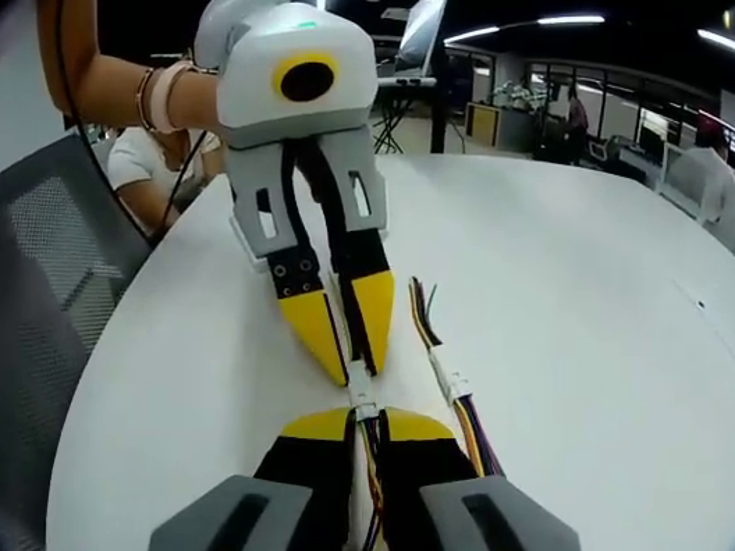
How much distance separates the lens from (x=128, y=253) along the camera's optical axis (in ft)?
0.77

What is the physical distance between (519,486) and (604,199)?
55.1 centimetres

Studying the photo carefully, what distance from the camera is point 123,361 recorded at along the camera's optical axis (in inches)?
5.62

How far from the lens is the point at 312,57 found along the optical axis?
9.2 centimetres

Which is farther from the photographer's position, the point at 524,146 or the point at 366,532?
the point at 524,146

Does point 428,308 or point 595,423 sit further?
point 428,308

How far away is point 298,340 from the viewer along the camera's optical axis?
16.7 cm

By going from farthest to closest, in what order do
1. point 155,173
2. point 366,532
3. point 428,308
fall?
point 155,173 → point 428,308 → point 366,532

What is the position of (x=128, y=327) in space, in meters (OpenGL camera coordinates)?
(-0.182, -0.039, -0.168)

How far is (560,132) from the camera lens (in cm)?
328.0

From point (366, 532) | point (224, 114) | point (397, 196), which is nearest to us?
point (366, 532)

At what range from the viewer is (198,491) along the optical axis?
0.289 ft

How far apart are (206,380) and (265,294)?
0.256 ft

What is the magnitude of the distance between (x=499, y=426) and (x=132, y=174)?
2.575 feet

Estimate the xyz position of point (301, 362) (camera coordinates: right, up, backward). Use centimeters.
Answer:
(-3.6, -4.8, -15.4)

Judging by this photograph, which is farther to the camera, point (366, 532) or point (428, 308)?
point (428, 308)

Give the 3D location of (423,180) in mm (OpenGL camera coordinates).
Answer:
(82, 138, -407)

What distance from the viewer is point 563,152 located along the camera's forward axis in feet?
10.76

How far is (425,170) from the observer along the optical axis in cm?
45.0

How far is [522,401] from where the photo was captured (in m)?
0.13

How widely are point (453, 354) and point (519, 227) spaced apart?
201 millimetres

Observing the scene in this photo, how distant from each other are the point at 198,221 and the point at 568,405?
1.287 feet

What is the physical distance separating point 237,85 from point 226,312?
145mm
